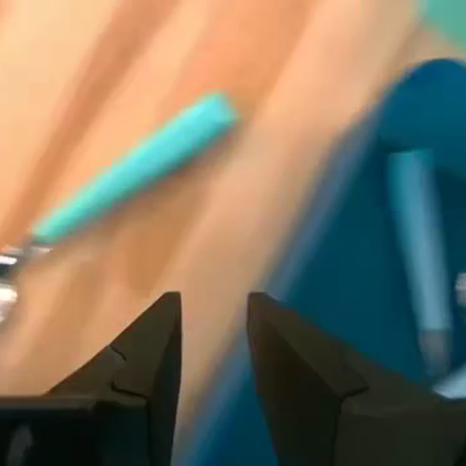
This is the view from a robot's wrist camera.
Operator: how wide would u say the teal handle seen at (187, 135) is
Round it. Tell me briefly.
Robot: About 2 cm, judging by the image.
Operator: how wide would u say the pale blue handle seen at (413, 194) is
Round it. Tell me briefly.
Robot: About 2 cm, judging by the image.
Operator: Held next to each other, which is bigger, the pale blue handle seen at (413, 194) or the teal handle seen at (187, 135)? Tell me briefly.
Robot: I think the teal handle.
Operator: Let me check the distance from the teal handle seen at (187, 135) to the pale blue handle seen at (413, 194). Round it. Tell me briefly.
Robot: Roughly 12 cm.
